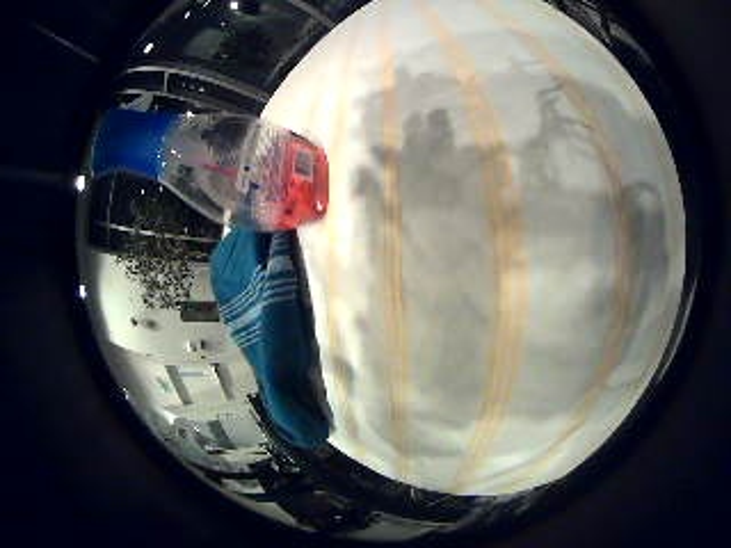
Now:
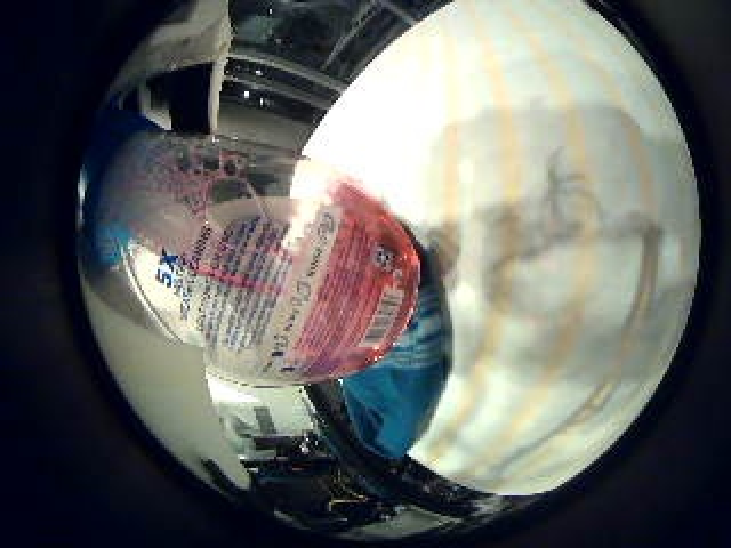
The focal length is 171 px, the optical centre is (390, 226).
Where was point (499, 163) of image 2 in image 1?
[330, 123]
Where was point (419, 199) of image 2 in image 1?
hidden
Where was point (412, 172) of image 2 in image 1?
hidden
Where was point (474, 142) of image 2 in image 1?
[321, 116]
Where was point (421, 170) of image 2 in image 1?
hidden
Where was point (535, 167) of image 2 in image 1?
[351, 114]
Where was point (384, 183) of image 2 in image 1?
hidden
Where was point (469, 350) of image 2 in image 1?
[317, 292]
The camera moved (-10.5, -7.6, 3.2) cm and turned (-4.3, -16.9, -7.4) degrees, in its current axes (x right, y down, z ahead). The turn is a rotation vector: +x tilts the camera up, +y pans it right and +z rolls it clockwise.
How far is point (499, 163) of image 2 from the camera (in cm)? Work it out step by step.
Same point in image 1: (330, 123)
Lens distortion: too large to triangulate
Depth by eye ≈ 14.2 cm
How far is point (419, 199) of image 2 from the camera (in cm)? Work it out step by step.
Same point in image 1: hidden, so can't triangulate
Depth by eye ≈ 21.4 cm
